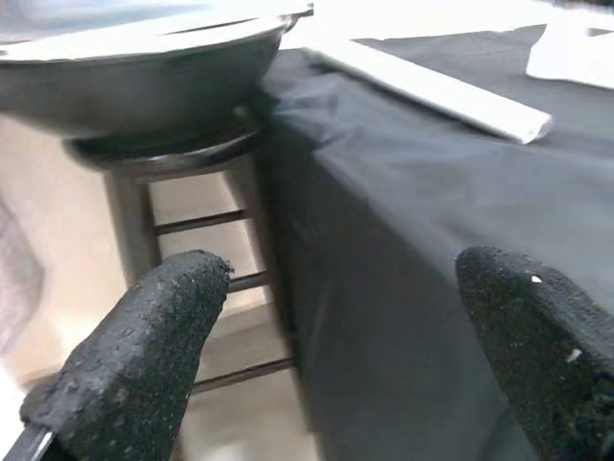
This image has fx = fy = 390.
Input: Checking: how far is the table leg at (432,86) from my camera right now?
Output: approx. 412 mm
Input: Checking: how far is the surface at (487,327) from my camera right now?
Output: approx. 88 mm
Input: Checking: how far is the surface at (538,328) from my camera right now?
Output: approx. 70 mm
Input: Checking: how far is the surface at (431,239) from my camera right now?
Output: approx. 226 mm
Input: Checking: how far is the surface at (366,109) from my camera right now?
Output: approx. 404 mm
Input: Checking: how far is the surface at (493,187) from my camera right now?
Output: approx. 256 mm
